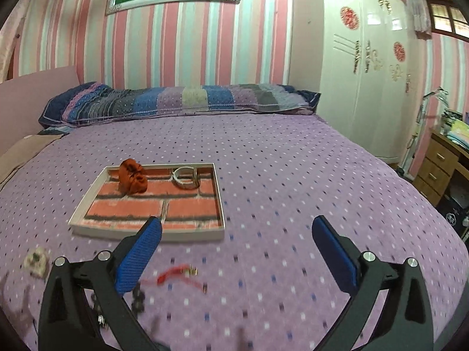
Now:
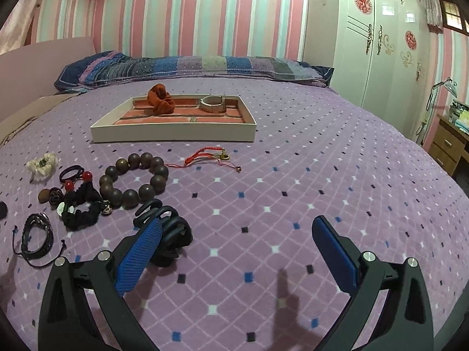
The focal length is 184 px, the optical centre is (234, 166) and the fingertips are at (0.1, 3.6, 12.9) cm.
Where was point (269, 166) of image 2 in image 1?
[234, 281]
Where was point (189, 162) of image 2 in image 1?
[161, 281]
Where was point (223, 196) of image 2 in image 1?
[191, 320]
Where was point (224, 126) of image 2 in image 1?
[191, 233]
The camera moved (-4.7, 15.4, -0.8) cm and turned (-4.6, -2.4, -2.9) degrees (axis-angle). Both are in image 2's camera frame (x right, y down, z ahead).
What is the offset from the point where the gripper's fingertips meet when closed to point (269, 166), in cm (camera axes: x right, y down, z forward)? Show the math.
In image 1: (234, 281)
Lens distortion: too large to triangulate
Depth by eye ~ 26.1 cm
Right of the camera = (x - centre x) * depth / focal length = (269 - 234) * 26.1 / 184 = 5.0 cm
Down from the camera = (y - centre y) * depth / focal length = (166 - 166) * 26.1 / 184 = 0.0 cm
Offset = (right, down, depth) - fingertips = (5.0, 0.0, 26.1) - (0.1, 3.6, 12.9) = (4.9, -3.6, 13.2) cm
Would the fingertips close on that exact spot? no
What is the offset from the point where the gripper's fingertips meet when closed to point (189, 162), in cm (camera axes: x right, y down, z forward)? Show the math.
In image 1: (161, 281)
Lens distortion: too large to triangulate
Depth by eye ~ 24.2 cm
Right of the camera ~ -6.2 cm
Down from the camera ~ -0.6 cm
Offset = (right, down, depth) - fingertips = (-6.2, -0.6, 24.2) - (0.1, 3.6, 12.9) = (-6.3, -4.2, 11.3) cm
Would the fingertips close on that exact spot? no
